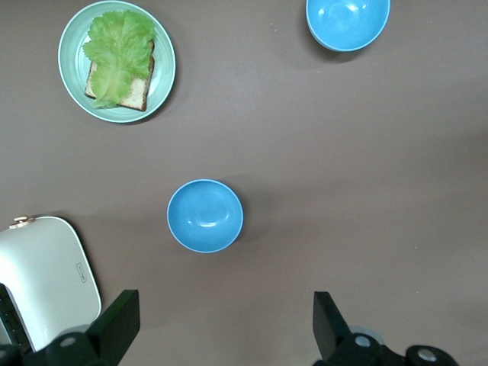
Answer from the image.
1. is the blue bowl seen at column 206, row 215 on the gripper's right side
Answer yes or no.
no
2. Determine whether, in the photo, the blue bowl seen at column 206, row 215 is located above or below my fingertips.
above
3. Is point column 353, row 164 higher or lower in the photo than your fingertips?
higher
